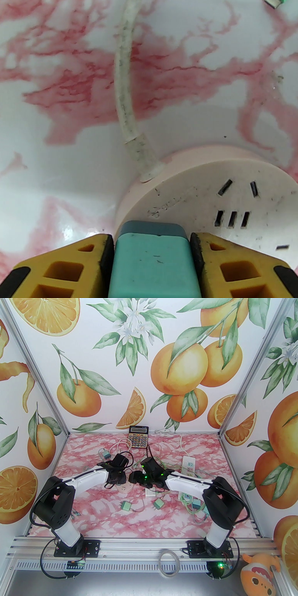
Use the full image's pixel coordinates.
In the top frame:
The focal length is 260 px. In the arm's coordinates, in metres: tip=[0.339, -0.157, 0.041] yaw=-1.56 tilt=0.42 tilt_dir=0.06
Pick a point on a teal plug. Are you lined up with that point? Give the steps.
Teal plug: pixel (153, 272)
Going straight down, the gripper lands at: (136, 235)
Gap right in the image ≈ 0.005 m
Gap up in the image ≈ 0.003 m
Image right, in the arm's axes = (cos(yaw), sin(yaw)) = (cos(-1.56), sin(-1.56)) = (0.011, -1.000)
Image up, in the arm's axes = (-sin(yaw), cos(yaw)) = (1.000, 0.011)
Move = gap right · image right + gap up · image up = 0.005 · (0.011, -1.000) + 0.003 · (1.000, 0.011) = (0.003, -0.005) m
New position = tip + move = (0.339, -0.157) + (0.003, -0.005) = (0.342, -0.162) m
Distance to move = √(0.003² + (-0.005)²) = 0.006 m
Lined up (within 0.02 m)? 0.006 < 0.02, so yes
